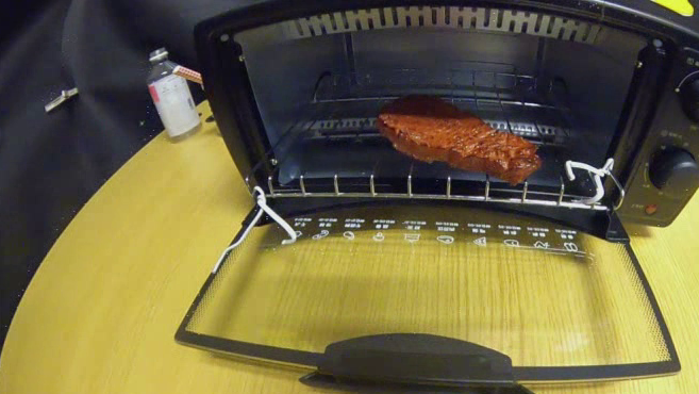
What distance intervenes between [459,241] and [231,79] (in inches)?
7.94

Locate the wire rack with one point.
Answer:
(418, 190)

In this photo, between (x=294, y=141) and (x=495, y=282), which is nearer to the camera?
(x=495, y=282)

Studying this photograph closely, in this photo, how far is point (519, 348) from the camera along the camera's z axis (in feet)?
0.515

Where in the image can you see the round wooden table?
(99, 339)

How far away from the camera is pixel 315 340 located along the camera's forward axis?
0.188 m

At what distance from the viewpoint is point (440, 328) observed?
7.05 inches

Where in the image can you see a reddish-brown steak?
[458,141]

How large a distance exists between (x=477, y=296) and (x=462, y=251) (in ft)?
0.143

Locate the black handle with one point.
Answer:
(418,360)

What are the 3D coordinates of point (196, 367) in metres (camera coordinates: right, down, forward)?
(-0.108, 0.116, 0.187)

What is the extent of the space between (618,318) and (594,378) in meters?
0.067

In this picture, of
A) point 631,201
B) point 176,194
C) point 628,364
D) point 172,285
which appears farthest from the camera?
point 176,194

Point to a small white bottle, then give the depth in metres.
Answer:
(173, 99), 0.483 metres

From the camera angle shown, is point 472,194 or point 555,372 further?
point 472,194

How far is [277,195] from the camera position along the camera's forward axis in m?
0.243

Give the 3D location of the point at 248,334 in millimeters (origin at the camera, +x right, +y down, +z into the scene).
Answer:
(-69, 95, 201)

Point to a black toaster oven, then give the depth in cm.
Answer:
(695,147), 13.8 cm

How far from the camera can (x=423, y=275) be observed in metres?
0.217

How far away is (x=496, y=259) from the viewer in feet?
0.712

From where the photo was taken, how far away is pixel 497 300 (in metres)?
0.189

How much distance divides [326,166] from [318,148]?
27 mm

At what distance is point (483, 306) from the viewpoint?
0.187 m
